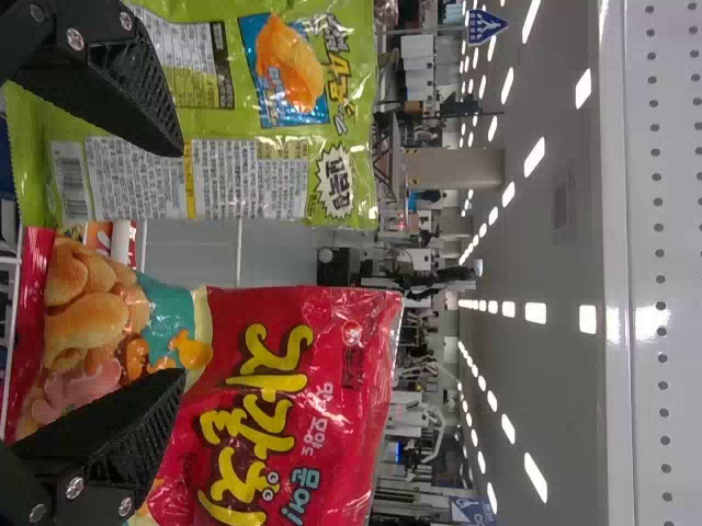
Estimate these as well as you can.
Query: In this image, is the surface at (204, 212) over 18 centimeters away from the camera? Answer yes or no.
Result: Yes.
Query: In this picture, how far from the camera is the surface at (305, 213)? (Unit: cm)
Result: Looks like 30.4 centimeters.
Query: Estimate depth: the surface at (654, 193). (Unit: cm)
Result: 26.8 centimeters from the camera.
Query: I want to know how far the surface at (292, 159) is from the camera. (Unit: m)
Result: The camera is 0.283 meters from the surface at (292, 159).
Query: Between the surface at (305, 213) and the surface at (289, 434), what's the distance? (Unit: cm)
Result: Roughly 14.5 centimeters.
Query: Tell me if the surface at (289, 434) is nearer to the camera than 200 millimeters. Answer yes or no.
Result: No.
